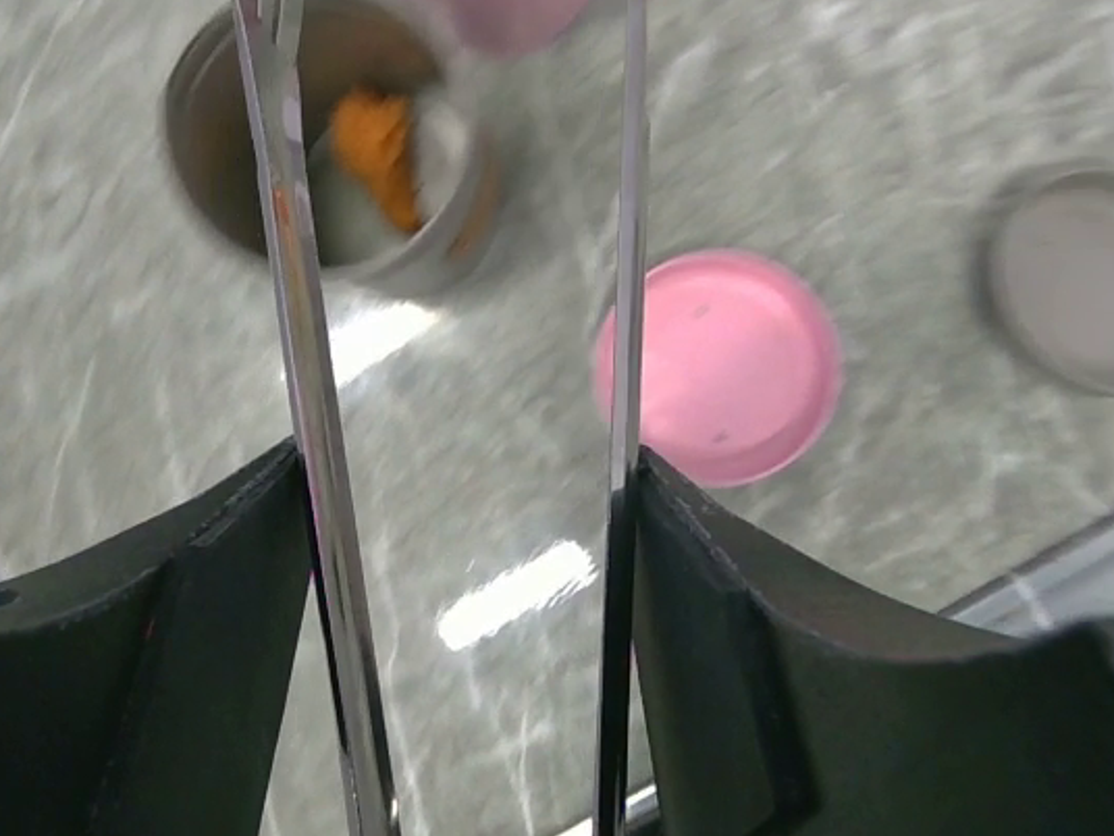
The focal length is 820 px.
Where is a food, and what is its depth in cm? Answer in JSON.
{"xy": [368, 121], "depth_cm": 38.0}
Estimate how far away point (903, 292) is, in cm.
41.1
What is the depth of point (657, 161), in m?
0.416
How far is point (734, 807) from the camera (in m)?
0.076
